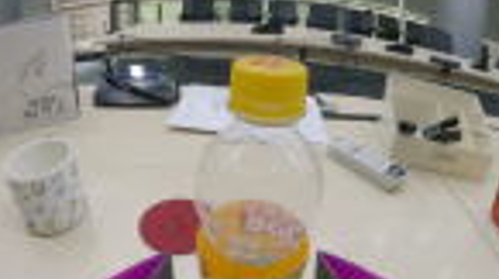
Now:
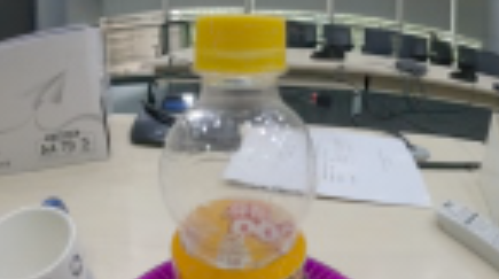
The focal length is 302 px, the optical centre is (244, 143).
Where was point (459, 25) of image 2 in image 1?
[407, 2]
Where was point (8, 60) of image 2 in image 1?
[0, 43]
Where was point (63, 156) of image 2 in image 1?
[42, 118]
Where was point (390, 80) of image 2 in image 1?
[324, 52]
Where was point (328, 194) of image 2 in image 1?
hidden
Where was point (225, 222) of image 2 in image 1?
moved
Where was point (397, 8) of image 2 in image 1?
out of view
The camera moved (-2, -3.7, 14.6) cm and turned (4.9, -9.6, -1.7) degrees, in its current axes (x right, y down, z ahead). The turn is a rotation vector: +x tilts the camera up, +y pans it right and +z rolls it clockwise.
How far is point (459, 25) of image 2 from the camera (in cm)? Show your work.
Match in image 1: (407, 2)
Lens distortion: too large to triangulate
Depth ~ 445.9 cm
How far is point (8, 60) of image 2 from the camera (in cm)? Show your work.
Match in image 1: (0, 43)
Lens distortion: too large to triangulate
Depth ~ 34.5 cm
